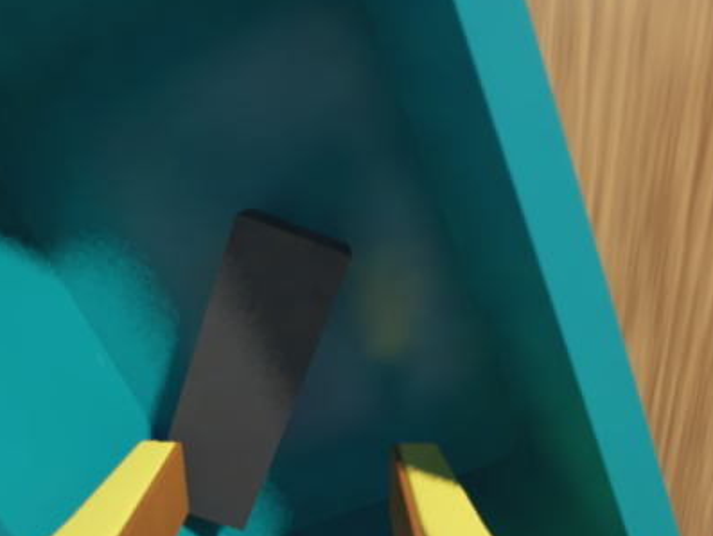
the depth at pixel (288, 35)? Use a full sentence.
Judging by eye, pixel (288, 35) is 97 mm from the camera.
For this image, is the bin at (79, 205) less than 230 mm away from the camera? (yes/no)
Yes.
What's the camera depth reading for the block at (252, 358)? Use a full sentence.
The block at (252, 358) appears at a camera distance of 92 mm.
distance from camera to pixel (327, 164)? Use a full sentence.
In camera coordinates, pixel (327, 164) has a depth of 102 mm.
